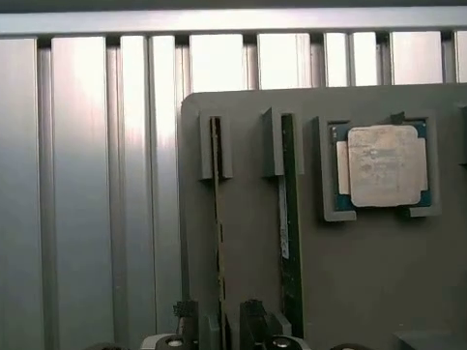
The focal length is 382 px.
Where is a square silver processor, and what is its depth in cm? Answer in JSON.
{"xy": [383, 167], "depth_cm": 20.2}
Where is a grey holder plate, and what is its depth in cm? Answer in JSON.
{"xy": [253, 188], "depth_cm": 21.4}
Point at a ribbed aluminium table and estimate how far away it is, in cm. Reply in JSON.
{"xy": [30, 188], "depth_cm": 21.8}
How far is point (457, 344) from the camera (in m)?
0.20
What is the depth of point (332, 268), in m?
0.21
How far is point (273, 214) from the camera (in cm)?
21.4
